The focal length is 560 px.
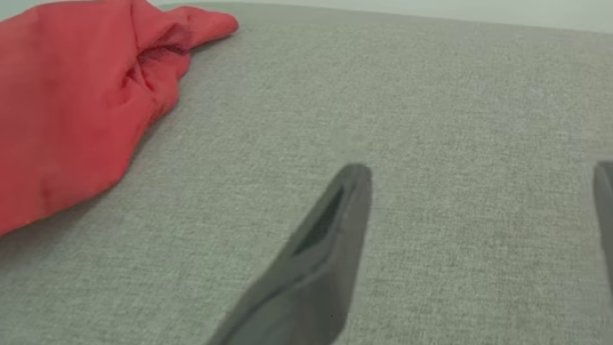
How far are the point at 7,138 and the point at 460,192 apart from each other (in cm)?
19.0

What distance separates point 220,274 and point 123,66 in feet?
0.504

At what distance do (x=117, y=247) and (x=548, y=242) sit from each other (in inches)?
7.15

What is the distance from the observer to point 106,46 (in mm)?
356

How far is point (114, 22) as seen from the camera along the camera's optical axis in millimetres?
372

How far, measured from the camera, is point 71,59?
348 mm

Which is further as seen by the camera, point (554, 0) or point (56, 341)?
point (554, 0)

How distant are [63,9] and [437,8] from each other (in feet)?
1.214

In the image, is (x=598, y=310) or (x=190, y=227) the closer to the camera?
(x=598, y=310)

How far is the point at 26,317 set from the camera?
250mm

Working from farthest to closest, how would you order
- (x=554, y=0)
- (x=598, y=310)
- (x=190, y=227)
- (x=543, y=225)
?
1. (x=554, y=0)
2. (x=190, y=227)
3. (x=543, y=225)
4. (x=598, y=310)

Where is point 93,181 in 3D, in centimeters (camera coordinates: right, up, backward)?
(-9.2, -0.3, -28.8)

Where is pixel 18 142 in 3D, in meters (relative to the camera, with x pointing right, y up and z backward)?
(-0.115, 0.014, -0.270)

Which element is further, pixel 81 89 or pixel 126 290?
pixel 81 89

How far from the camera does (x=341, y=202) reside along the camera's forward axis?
9.9 cm

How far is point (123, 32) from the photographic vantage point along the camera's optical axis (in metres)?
0.364

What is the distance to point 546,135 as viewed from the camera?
0.278 m

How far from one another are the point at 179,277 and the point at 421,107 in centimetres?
15.0

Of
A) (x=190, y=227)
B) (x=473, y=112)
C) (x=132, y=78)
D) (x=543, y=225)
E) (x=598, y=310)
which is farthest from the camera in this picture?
(x=132, y=78)

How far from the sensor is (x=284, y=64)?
0.380 m

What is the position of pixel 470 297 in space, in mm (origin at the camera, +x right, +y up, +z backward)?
(62, -49, -212)

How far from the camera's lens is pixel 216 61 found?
39.7 centimetres

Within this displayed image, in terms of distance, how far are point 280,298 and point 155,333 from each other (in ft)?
0.538
